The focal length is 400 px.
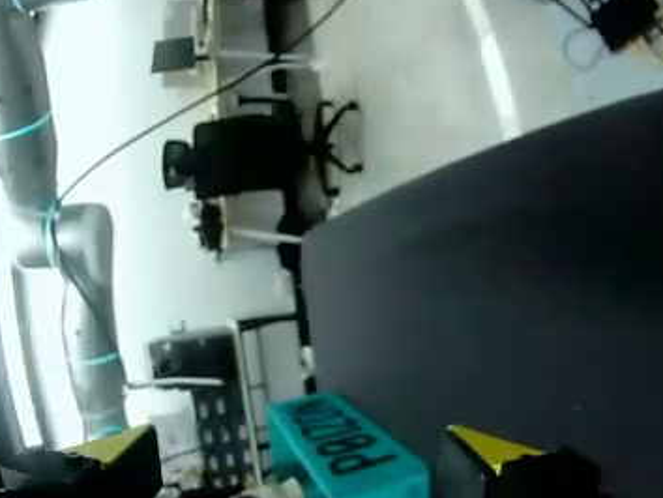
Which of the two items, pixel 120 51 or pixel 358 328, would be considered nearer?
pixel 358 328

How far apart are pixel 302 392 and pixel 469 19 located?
301.4 centimetres

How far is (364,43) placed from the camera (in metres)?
2.071

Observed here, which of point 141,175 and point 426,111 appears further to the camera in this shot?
point 141,175

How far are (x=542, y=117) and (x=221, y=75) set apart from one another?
8.675 feet

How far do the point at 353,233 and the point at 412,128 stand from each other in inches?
49.11

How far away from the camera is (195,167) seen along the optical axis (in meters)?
1.911

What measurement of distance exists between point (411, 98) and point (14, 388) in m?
3.154

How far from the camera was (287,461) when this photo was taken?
0.812m

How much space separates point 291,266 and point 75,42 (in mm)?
2943

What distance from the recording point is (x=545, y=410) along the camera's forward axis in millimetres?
312

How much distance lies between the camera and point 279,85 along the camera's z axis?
3437mm

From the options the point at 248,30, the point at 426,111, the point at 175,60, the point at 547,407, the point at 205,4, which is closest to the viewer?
the point at 547,407

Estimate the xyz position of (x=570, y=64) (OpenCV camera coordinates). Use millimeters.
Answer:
(694, -549, 906)

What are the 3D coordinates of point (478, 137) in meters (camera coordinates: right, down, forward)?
(0.551, -0.424, 1.374)

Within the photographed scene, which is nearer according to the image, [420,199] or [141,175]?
[420,199]

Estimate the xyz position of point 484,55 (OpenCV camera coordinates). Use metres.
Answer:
(0.564, -0.719, 1.255)

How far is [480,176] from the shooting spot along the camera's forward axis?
388 mm

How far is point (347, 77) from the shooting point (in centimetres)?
231.5

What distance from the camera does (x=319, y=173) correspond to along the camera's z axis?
259.2 centimetres

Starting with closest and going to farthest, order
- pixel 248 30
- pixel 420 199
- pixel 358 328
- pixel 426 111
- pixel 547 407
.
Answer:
pixel 547 407
pixel 420 199
pixel 358 328
pixel 426 111
pixel 248 30

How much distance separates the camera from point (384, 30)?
1.853 m

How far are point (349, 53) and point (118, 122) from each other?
78.26 inches
